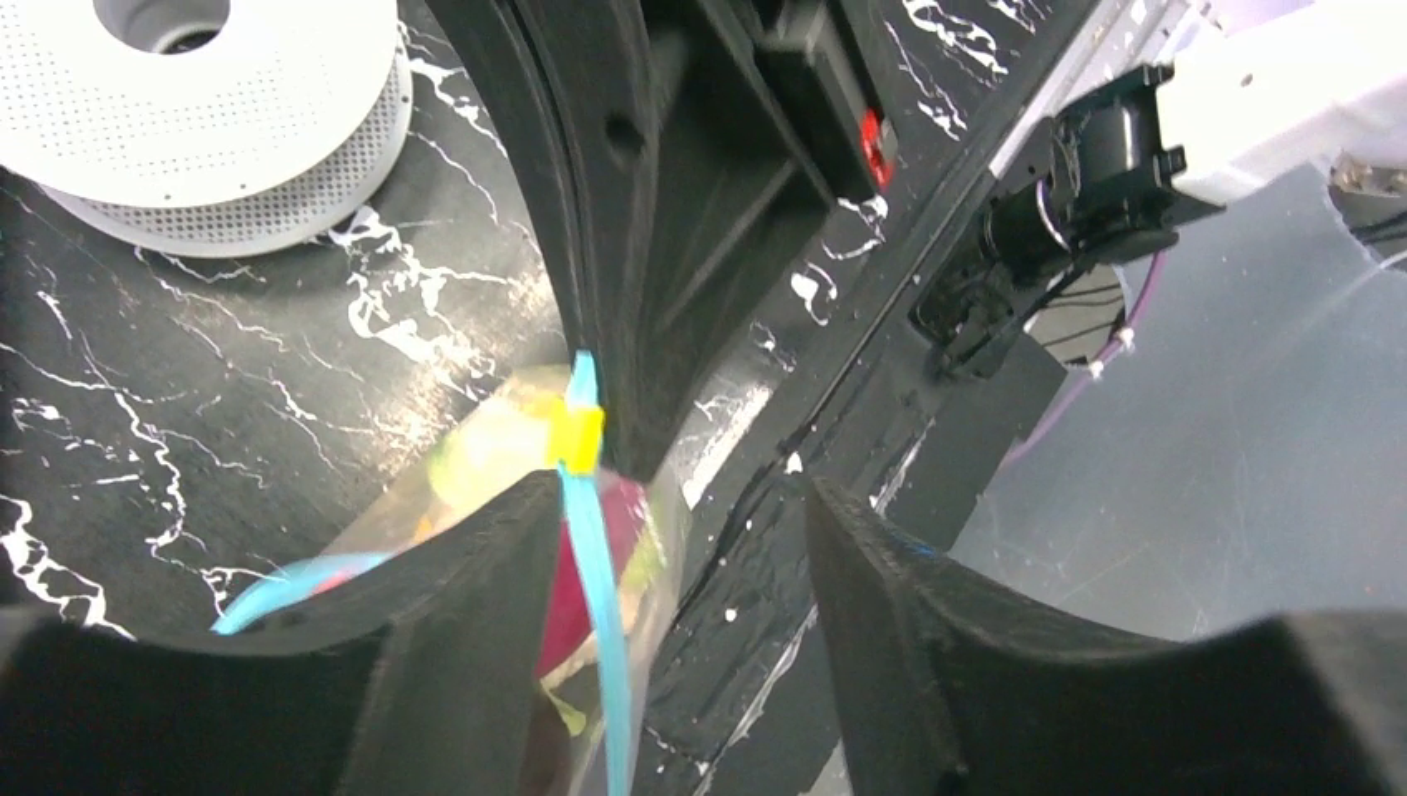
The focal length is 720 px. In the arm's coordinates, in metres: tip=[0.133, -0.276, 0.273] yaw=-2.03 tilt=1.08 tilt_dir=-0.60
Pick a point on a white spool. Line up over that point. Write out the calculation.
White spool: at (249, 150)
Going straight down, the gripper lands at: (567, 518)
Offset right in the image ≈ -0.153 m
Offset up in the image ≈ 0.161 m
Image right, in the arm's axes = (cos(yaw), sin(yaw)) = (cos(-2.03), sin(-2.03)) = (-0.443, -0.896)
Image up, in the arm's axes = (-sin(yaw), cos(yaw)) = (0.896, -0.443)
Move = offset right * image right + offset up * image up = -0.153 * (-0.443, -0.896) + 0.161 * (0.896, -0.443) = (0.212, 0.066) m
Goal = tip + move = (0.133, -0.276) + (0.212, 0.066) = (0.345, -0.210) m
Distance to move = sqrt(0.212^2 + 0.066^2) = 0.222 m
Lined up to begin with (within 0.02 m)? 0.222 >= 0.02, so no
